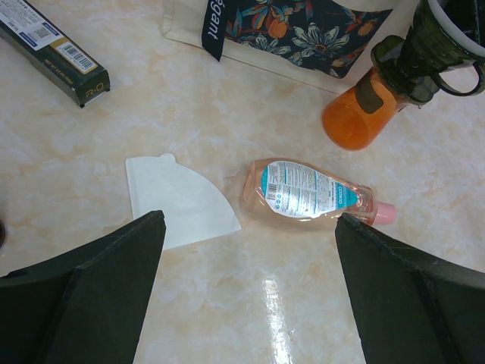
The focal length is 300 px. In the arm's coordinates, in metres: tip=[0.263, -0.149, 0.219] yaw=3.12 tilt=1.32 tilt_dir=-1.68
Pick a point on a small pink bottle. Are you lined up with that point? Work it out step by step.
Small pink bottle: pixel (289, 192)
Spot straight below the gripper: (193, 274)
Error right in the image: about 0.094 m
Error up in the image: about 0.087 m
Image right, in the arm's axes = (cos(yaw), sin(yaw)) = (cos(3.12), sin(3.12)) = (-1.000, 0.022)
Image up, in the arm's axes = (-sin(yaw), cos(yaw)) = (-0.022, -1.000)
Move = error right * image right + error up * image up = 0.094 * (-1.000, 0.022) + 0.087 * (-0.022, -1.000) = (-0.096, -0.085) m
Goal = tip + move = (0.263, -0.149) + (-0.096, -0.085) = (0.167, -0.234) m
Length of the move = sqrt((-0.096)^2 + (-0.085)^2) = 0.128 m
Lined up (within 0.02 m)? 0.128 >= 0.02, so no
